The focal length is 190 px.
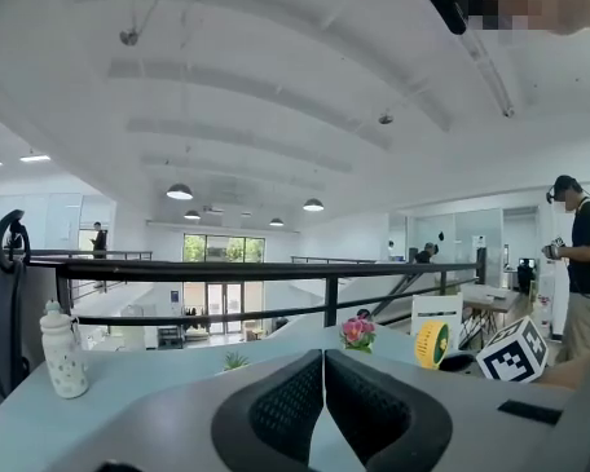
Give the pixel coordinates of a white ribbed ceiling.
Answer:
(293,56)

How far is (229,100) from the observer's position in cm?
302.2

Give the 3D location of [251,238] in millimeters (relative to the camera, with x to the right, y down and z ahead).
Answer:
(-1483, 78, 6670)

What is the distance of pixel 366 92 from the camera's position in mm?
2712

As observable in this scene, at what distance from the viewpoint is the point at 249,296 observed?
6.941m

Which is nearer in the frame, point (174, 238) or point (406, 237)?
point (406, 237)

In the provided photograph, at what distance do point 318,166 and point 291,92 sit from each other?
228.3 centimetres

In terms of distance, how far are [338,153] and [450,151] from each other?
2593mm

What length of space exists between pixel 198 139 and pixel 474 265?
17.687ft

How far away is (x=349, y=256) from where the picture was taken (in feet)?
17.205

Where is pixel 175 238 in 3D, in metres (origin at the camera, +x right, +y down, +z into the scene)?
(-3.848, 0.030, 5.896)

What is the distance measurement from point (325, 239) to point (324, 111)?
3.809 metres

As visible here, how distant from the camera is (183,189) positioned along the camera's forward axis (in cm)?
351.1

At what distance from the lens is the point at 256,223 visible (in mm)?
6621

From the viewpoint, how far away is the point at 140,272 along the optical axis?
2.098 feet

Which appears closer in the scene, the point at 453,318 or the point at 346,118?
the point at 453,318

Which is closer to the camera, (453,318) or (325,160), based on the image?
(453,318)

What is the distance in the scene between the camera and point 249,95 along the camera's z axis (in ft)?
9.253
